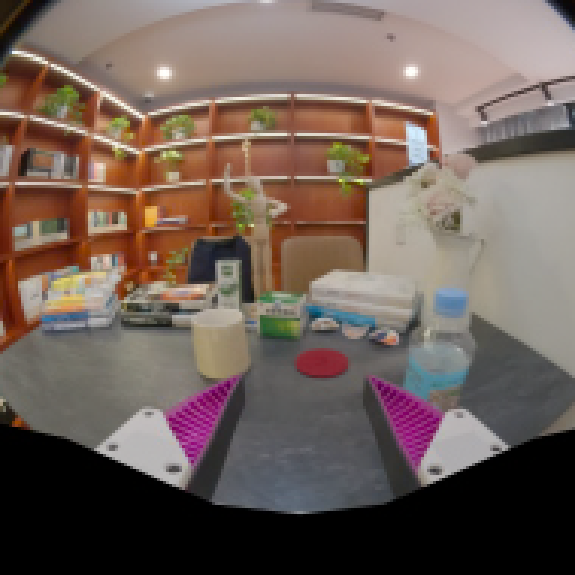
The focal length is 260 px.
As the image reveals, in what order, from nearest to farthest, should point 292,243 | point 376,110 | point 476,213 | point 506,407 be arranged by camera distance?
point 506,407 < point 476,213 < point 292,243 < point 376,110

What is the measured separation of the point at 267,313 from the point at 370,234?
3.678ft

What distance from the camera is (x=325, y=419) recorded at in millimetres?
289

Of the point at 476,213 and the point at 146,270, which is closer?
the point at 476,213

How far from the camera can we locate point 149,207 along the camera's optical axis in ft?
7.88

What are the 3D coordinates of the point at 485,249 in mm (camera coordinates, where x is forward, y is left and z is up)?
(488, -465, 83)

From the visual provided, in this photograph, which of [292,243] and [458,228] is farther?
[292,243]

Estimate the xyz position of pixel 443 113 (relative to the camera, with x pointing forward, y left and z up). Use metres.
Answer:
(2.036, -1.698, 1.902)

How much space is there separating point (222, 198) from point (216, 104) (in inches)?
40.33

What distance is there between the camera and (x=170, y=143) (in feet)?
7.25

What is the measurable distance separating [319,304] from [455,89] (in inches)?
111.82

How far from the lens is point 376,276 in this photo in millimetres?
646

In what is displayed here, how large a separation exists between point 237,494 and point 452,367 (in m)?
0.23

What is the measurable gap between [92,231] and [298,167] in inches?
80.82

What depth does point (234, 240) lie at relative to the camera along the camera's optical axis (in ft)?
4.04

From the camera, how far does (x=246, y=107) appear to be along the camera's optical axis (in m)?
2.27

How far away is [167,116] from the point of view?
7.290ft

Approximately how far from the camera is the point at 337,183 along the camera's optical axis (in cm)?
250.2

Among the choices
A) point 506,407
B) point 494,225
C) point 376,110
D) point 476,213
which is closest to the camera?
point 506,407

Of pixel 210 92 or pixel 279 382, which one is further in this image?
pixel 210 92

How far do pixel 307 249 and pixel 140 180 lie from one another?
2.16 meters

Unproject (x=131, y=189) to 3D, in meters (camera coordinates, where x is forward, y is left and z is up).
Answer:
(2.202, 1.599, 0.967)

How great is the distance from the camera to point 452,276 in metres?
0.46
